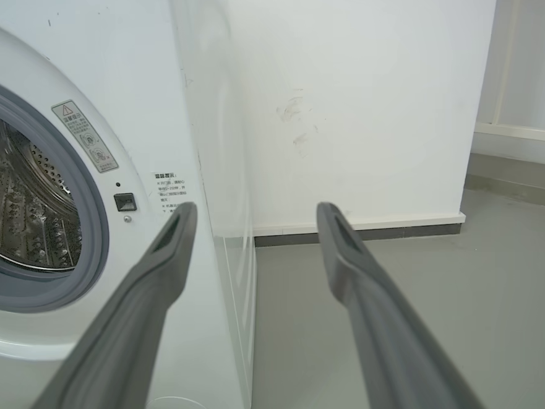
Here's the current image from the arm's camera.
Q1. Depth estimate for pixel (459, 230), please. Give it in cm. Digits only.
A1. 105.4

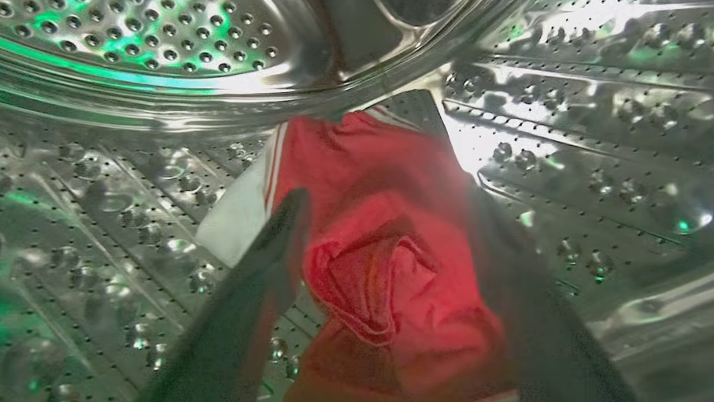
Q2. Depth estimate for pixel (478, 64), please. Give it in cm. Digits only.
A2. 30.7

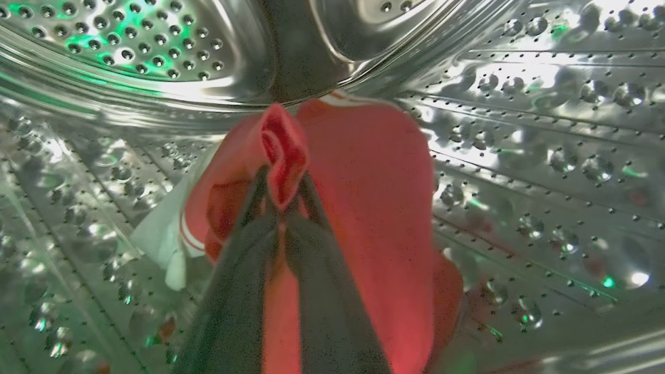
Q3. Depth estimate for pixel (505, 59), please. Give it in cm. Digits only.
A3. 28.9

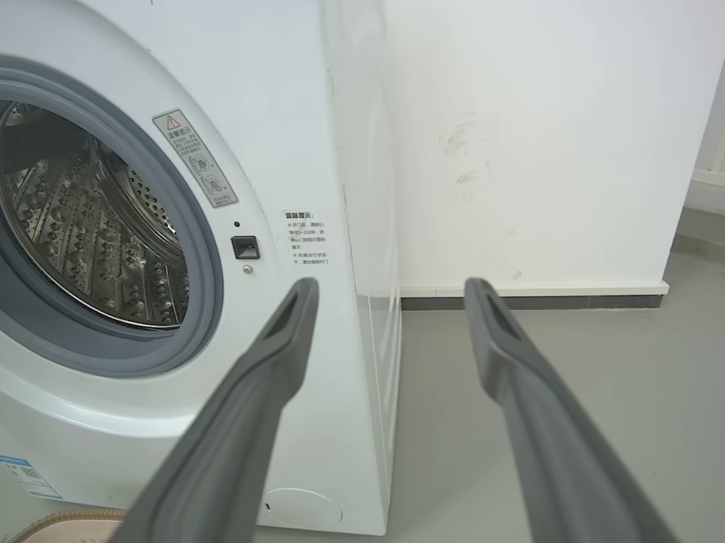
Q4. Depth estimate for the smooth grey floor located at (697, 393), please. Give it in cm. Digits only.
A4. 70.1

